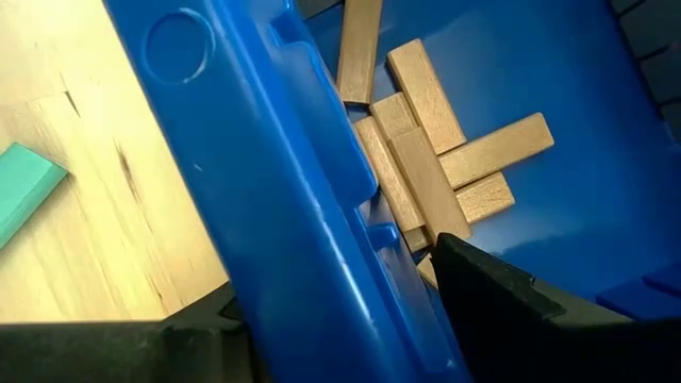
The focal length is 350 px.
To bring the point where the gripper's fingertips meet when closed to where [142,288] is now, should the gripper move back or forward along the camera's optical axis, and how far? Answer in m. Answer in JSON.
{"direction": "forward", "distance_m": 0.082}

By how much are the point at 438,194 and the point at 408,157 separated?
0.03 metres

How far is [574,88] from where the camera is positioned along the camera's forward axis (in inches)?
9.78

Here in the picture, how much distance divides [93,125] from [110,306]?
0.339 feet

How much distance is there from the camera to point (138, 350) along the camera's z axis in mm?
36

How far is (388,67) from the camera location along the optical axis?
0.25 metres

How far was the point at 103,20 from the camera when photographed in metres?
0.21

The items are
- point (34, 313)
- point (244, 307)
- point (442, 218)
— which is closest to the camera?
point (244, 307)

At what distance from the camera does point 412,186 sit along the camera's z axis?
0.23 metres

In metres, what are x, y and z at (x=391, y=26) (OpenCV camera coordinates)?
(0.037, -0.121, 0.251)

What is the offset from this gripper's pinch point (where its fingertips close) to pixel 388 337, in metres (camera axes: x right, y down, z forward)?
(-0.003, 0.004, -0.054)

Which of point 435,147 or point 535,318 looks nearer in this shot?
point 535,318

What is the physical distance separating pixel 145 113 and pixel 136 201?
5.4cm

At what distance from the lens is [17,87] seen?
0.626ft

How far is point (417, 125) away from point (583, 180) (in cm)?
12.7

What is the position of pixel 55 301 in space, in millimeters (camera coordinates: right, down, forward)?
(-148, 56, 178)

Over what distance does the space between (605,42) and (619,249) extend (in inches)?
5.90

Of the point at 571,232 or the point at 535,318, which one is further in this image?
the point at 571,232

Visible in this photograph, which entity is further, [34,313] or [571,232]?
[571,232]

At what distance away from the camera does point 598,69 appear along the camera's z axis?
248 mm

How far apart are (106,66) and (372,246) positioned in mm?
222

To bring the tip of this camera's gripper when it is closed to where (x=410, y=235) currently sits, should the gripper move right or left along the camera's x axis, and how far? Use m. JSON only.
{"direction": "right", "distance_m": 0.037}

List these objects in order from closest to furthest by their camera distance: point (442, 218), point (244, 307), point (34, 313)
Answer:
1. point (244, 307)
2. point (34, 313)
3. point (442, 218)

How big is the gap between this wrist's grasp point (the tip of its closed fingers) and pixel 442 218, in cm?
13.7

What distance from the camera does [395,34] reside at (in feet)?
0.82

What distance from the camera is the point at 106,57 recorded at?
0.680ft

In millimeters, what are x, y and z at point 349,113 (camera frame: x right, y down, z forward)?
(6, -56, 245)
